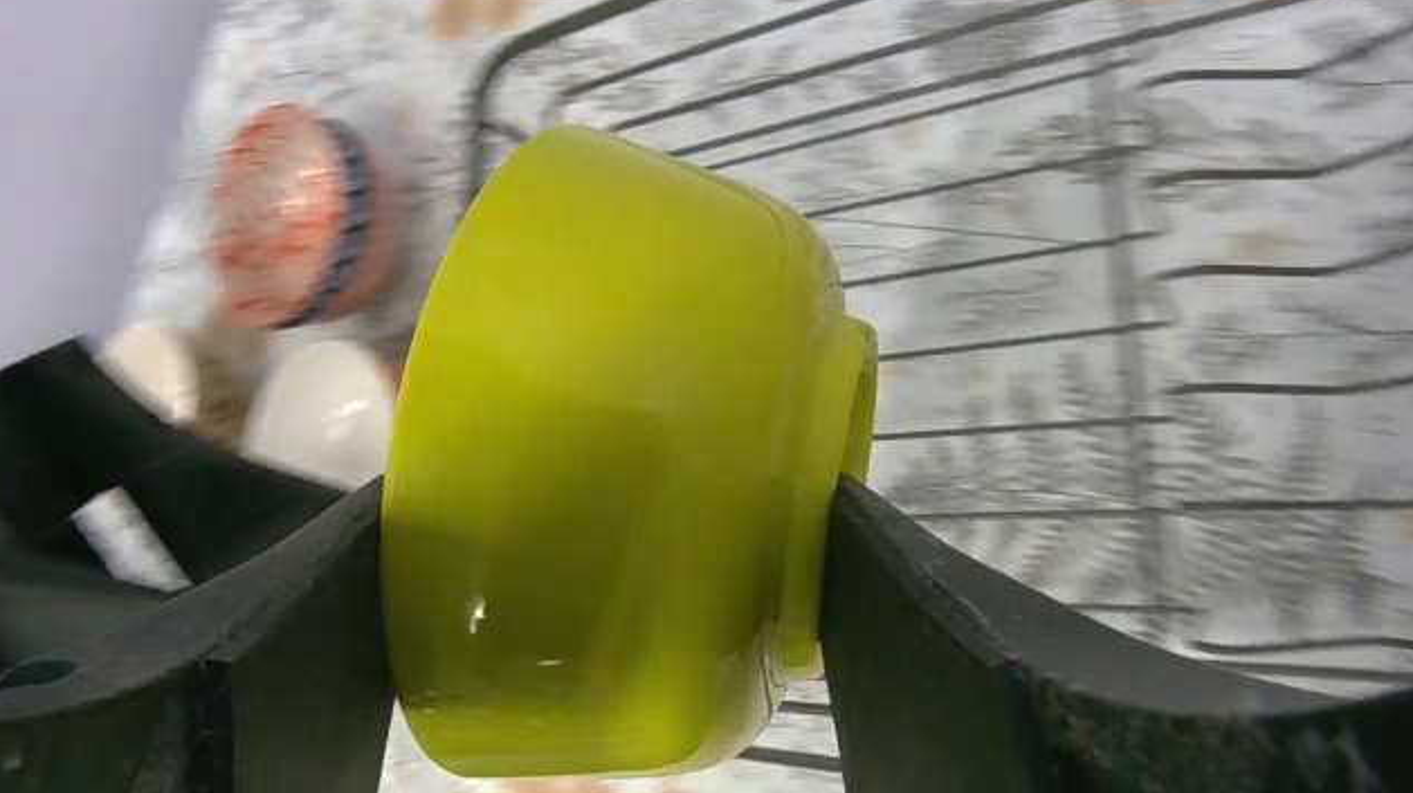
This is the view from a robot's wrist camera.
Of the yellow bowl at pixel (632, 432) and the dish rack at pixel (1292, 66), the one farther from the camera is the dish rack.
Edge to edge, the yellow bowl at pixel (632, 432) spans 5.8 centimetres.
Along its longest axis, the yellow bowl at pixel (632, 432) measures 8.8 centimetres.
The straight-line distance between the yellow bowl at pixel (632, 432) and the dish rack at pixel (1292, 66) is 32.1 centimetres.
